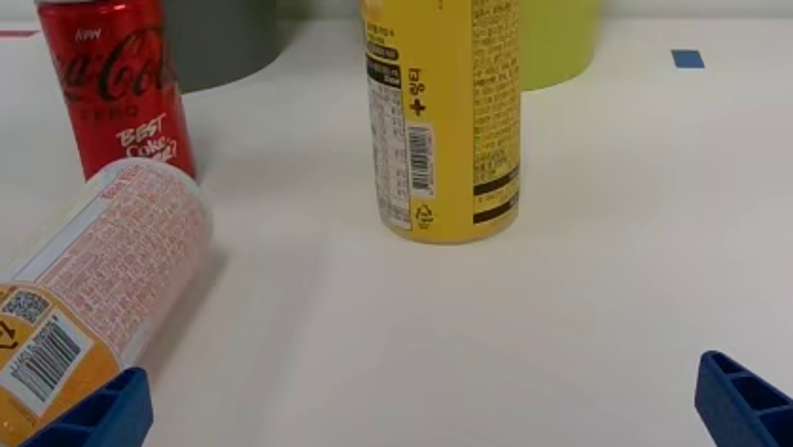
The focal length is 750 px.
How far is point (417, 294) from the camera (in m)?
0.291
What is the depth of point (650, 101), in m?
0.452
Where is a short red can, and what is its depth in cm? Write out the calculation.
Location: (110, 48)
Opposite edges: (62, 88), (170, 67)
Apparent size = sqrt((170 - 62)**2 + (88 - 67)**2) = 110 px
Physical size ~ 4.6 cm
Distance from the camera = focal length * physical size / apparent size = 750 * 4.6 / 110 = 31.4 cm
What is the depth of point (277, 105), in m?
0.471
